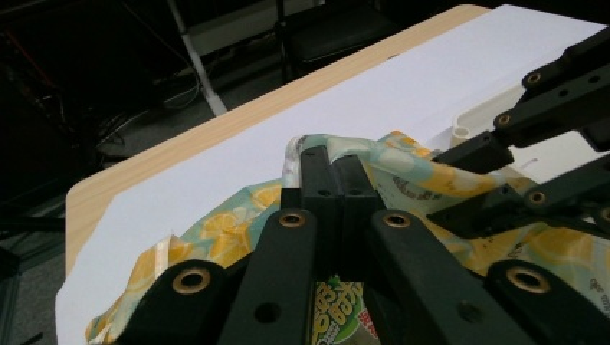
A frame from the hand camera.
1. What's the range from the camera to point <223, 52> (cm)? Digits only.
210.0
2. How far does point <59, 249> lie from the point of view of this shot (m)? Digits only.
1.149
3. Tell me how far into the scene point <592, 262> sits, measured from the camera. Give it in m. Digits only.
0.162
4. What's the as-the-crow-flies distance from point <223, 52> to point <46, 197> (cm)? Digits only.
133.0
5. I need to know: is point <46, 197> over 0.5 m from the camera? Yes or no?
yes
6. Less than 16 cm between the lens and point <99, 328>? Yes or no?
no
